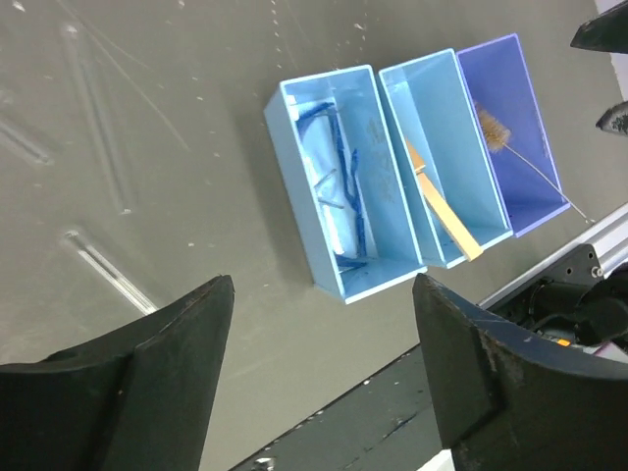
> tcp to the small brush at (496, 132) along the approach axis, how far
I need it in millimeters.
About 227 mm.
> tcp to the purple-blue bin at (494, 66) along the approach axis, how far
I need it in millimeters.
About 274 mm.
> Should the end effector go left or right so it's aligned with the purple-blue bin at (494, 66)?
Right, no doubt.
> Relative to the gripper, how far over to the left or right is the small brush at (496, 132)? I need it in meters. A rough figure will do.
I'd say 0.16 m right.
